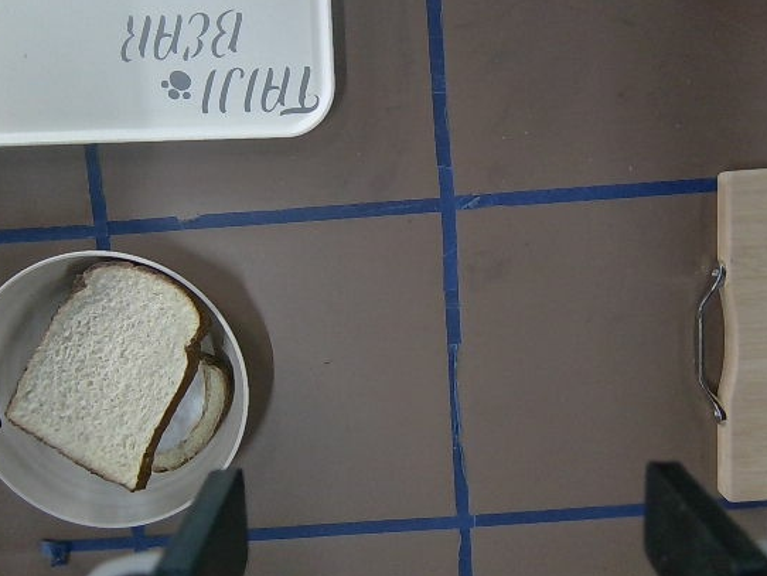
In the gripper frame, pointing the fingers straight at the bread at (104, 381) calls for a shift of 204 mm left and 64 mm down.
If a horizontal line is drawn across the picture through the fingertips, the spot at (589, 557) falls below it.
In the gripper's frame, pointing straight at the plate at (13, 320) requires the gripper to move down.
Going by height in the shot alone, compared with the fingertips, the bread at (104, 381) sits higher.
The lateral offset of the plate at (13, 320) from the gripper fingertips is 279 mm left.
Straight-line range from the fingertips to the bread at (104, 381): 344 mm.
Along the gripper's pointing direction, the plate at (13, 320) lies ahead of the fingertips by 299 mm.
